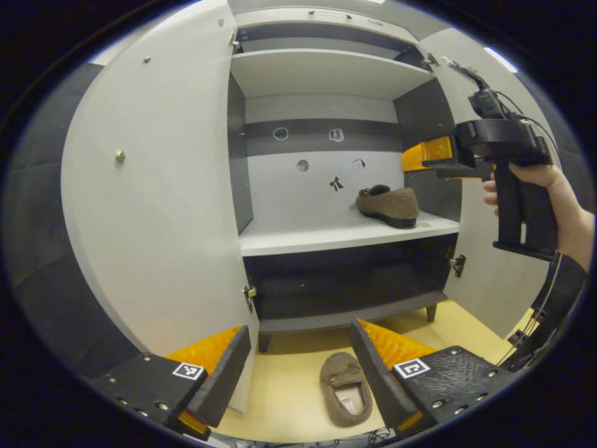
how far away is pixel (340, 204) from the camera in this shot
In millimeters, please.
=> roughly 548 millimeters
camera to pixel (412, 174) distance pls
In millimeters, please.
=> roughly 499 millimeters
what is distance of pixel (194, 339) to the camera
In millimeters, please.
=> roughly 137 millimeters
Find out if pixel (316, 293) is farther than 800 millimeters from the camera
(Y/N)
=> N
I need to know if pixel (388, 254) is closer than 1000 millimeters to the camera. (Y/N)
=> Y
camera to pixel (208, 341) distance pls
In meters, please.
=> roughly 0.101 meters
